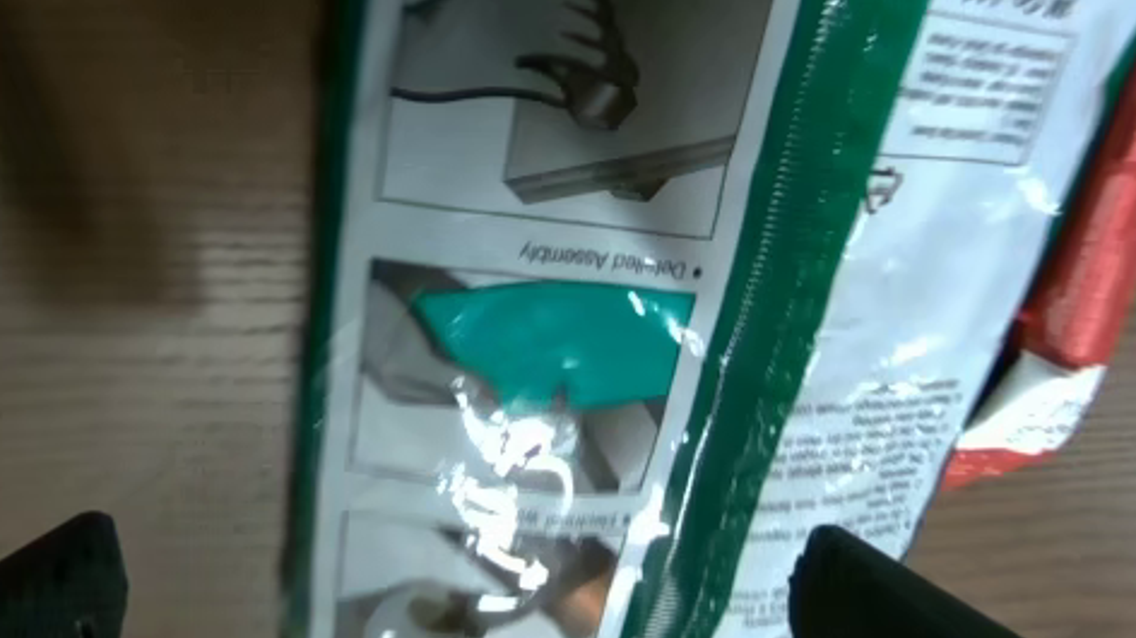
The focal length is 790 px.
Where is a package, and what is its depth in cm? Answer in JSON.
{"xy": [626, 25], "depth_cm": 10.8}
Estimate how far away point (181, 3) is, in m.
0.112
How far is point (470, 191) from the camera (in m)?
0.115
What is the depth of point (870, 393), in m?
0.145
